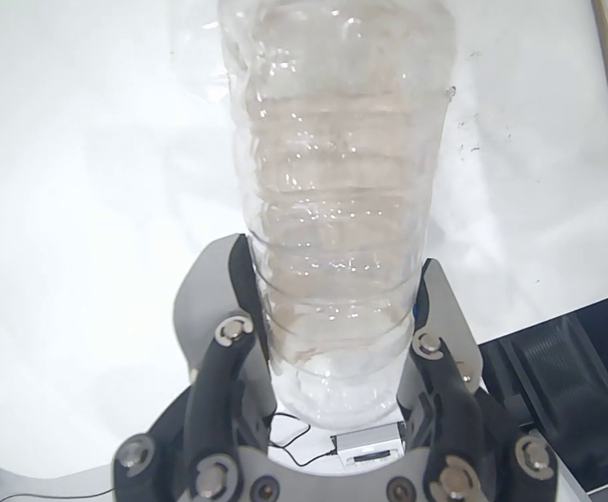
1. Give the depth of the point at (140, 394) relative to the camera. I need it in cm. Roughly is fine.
21 centimetres or so.
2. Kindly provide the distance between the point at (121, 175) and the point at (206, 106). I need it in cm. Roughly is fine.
5 centimetres or so.
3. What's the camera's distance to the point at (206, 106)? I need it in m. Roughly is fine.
The point at (206, 106) sits about 0.14 metres away.
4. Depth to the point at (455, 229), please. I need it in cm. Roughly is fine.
I'd estimate 16 centimetres.
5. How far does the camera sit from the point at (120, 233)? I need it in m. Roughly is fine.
Depth: 0.16 metres.
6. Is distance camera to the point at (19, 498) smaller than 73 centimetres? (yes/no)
no
